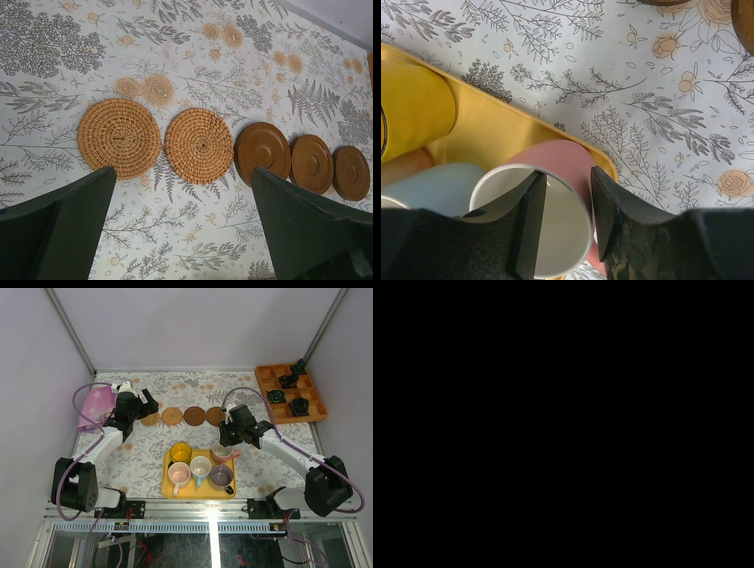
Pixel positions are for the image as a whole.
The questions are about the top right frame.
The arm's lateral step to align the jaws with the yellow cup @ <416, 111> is 13.0 centimeters left.
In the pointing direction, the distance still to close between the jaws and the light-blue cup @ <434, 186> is 1.1 centimeters.
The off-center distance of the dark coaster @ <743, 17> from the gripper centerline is 13.2 centimeters right.
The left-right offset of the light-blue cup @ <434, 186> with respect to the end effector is 11.2 centimeters left.
